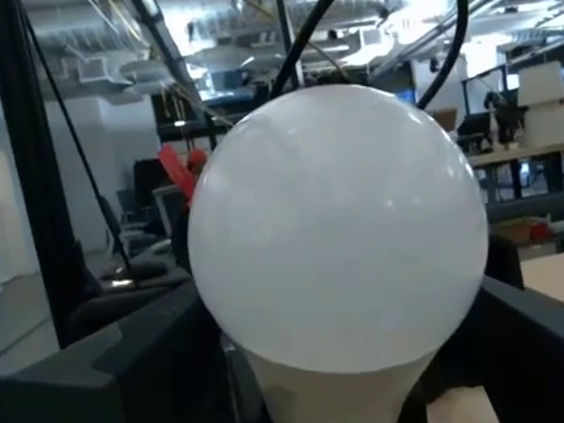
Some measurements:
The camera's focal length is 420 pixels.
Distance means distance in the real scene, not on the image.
Operator: What is the direct line distance between the point at x=68, y=54 and the point at x=388, y=47?
Robot: It's about 11.8 feet.
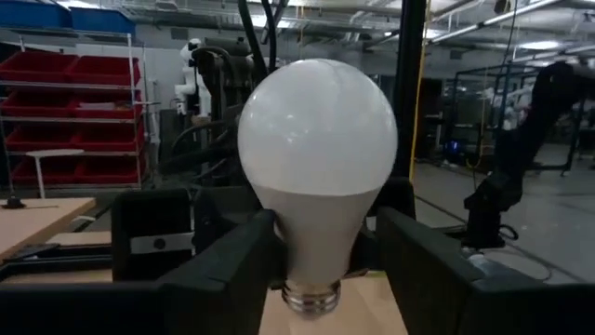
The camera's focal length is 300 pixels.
Operator: What is the direct line distance between the point at x=471, y=149 and the point at x=43, y=186?
Robot: It's about 18.3 feet.
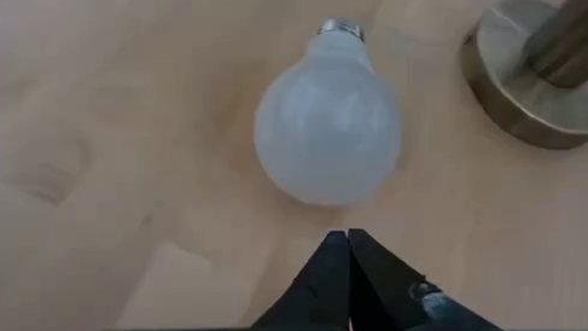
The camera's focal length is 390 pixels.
Operator: What is the direct line distance between the point at x=70, y=138 and the point at x=586, y=221?
Robot: It's about 0.8 feet.
